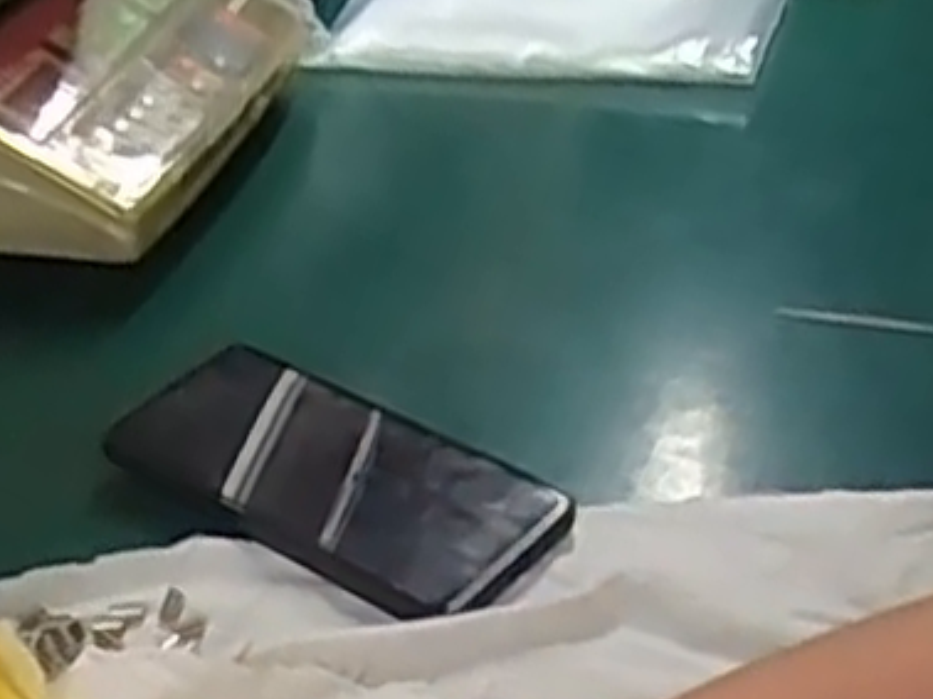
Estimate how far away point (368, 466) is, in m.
0.54
